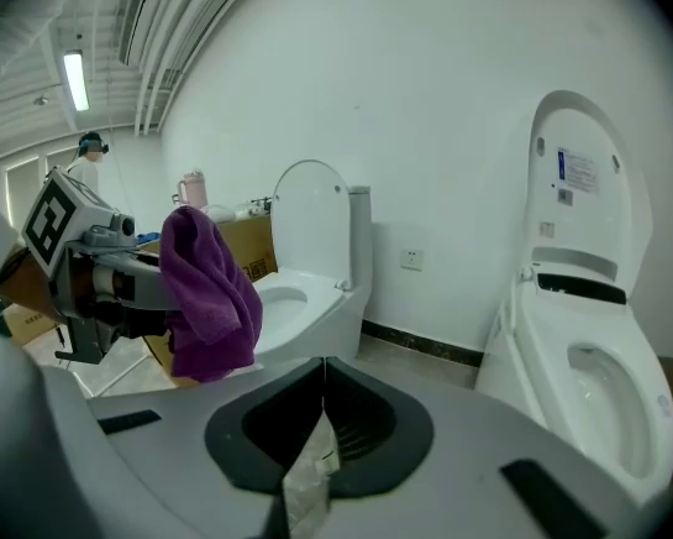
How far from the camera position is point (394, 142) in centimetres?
58.4

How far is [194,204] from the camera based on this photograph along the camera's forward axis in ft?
2.13

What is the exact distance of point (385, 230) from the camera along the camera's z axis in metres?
0.72

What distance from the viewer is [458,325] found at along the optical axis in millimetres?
667

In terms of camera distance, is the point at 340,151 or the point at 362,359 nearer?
the point at 340,151

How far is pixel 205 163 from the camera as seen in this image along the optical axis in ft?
4.60

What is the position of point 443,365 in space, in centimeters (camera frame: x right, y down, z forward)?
(48.0, 42.1, 71.7)

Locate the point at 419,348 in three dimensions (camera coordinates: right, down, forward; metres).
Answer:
(0.392, 0.366, 0.806)

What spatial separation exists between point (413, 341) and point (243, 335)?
848mm

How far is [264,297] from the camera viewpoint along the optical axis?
2.126ft

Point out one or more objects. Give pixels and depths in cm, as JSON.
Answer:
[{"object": "cloth", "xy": [210, 293], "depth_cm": 12.5}]

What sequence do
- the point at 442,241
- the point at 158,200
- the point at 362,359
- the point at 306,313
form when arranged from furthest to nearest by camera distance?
the point at 158,200 > the point at 362,359 > the point at 442,241 > the point at 306,313

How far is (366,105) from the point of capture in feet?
1.89

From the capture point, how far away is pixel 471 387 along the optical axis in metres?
0.58

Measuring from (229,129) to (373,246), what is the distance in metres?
1.37

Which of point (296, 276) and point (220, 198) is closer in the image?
point (296, 276)

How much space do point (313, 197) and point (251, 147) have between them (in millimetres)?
829

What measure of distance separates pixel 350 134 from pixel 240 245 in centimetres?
64.0
